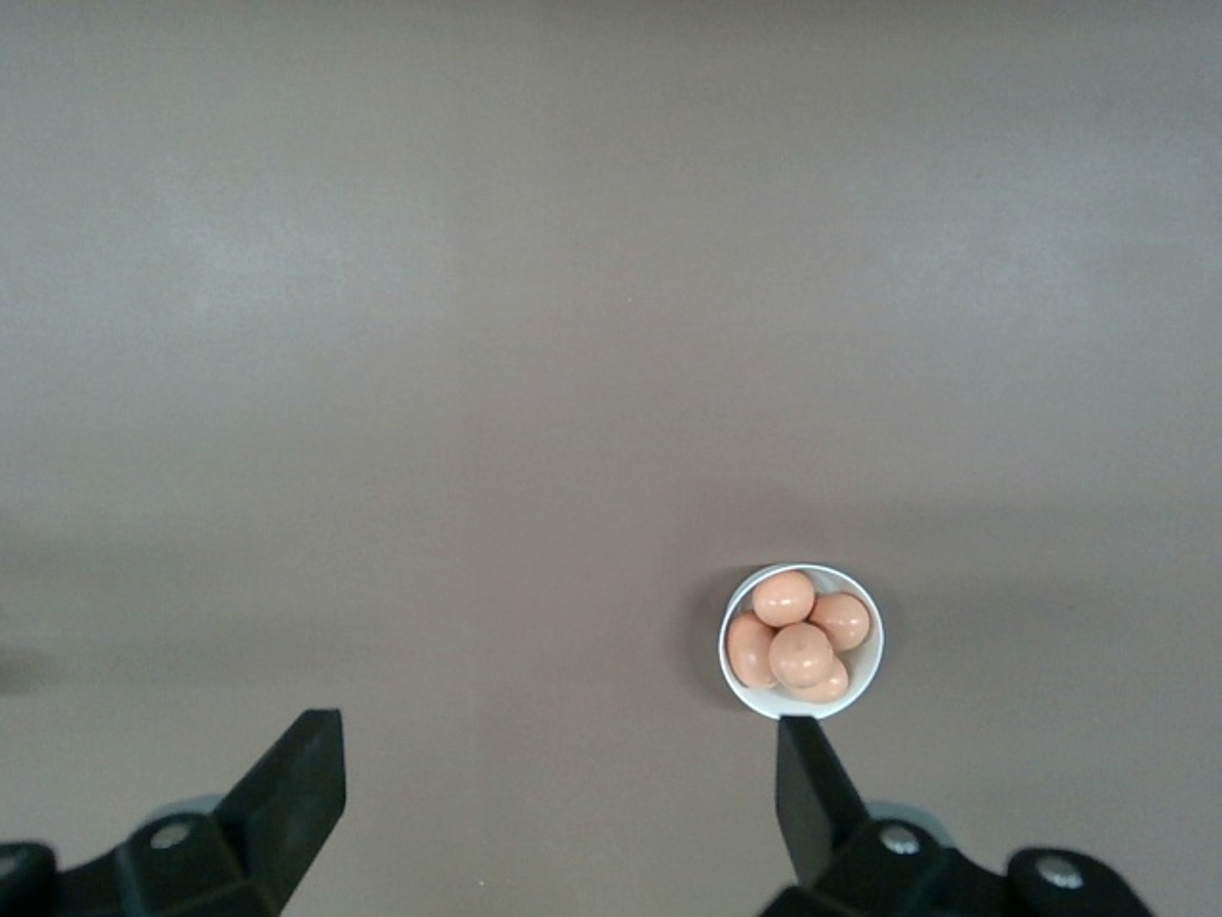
To grasp the egg @ <783, 600>, the gripper must open about four centimetres.
The distance between the lens and the egg @ <783, 600> is fifty-one centimetres.
